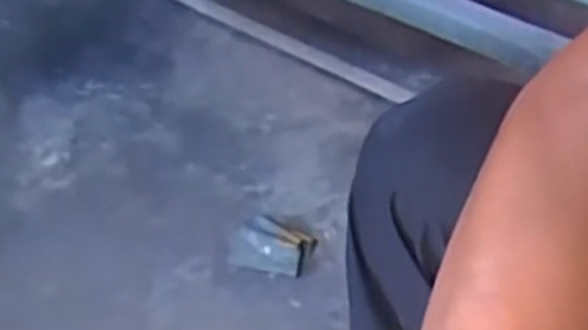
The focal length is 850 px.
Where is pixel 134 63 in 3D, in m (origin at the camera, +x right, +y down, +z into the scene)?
(-0.212, -0.134, 1.133)

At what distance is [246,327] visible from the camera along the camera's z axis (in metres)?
0.876

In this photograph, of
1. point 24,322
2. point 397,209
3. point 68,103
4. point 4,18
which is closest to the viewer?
point 397,209

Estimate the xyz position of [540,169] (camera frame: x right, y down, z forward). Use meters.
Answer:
(0.092, 0.002, 0.311)

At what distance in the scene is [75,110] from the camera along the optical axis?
1087mm

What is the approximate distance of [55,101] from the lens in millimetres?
1101

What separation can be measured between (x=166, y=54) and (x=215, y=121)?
154 millimetres

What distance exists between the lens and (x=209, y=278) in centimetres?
91.0

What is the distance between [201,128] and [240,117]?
0.050 metres

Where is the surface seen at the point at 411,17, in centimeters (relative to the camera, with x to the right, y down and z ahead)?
(9.5, -11.9, 67.9)

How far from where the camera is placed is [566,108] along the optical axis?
32.8cm

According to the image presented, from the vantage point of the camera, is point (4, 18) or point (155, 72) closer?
point (155, 72)

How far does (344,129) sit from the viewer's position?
3.417 feet

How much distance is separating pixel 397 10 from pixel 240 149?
0.365 metres

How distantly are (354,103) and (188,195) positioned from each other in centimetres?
25.0

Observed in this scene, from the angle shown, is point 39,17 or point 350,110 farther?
point 39,17

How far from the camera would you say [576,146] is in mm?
309

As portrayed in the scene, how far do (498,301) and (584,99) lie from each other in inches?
3.52

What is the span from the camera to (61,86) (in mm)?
1115

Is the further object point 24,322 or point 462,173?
point 24,322

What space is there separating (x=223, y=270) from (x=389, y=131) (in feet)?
1.678

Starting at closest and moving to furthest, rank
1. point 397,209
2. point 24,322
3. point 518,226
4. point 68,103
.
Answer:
1. point 518,226
2. point 397,209
3. point 24,322
4. point 68,103

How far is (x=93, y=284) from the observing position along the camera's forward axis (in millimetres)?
923
